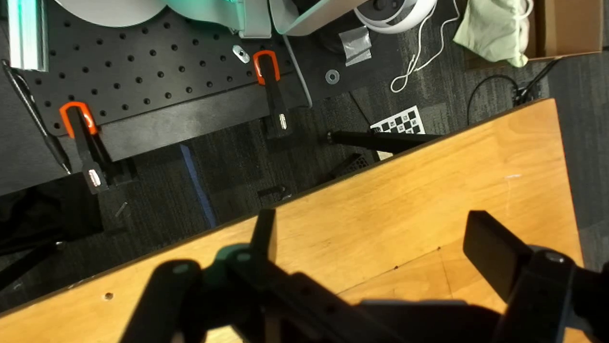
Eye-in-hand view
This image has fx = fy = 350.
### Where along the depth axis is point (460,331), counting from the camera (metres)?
0.085 metres

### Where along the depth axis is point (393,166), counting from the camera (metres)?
0.464 metres

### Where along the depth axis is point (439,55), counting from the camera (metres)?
1.554 metres

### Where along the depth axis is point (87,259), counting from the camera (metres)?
1.363 metres

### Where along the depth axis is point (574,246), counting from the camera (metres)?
0.546 metres

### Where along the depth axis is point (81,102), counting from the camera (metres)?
0.423 metres

